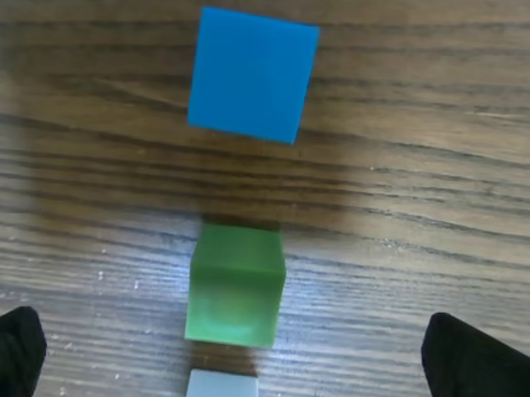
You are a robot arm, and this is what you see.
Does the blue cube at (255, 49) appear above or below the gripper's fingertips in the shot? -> above
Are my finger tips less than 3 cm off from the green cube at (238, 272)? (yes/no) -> yes
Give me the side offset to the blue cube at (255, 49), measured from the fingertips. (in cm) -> right: 0.5
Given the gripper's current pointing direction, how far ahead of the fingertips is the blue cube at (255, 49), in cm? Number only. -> 2.2
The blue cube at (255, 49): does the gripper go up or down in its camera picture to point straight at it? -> up
